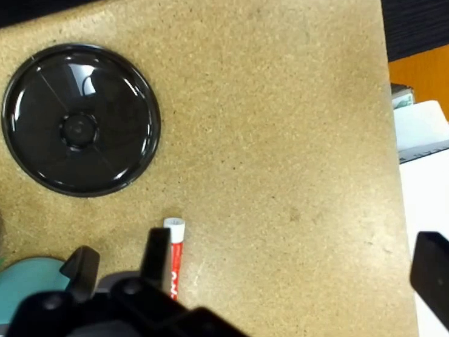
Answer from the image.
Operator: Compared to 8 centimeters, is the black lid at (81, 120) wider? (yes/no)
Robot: Yes.
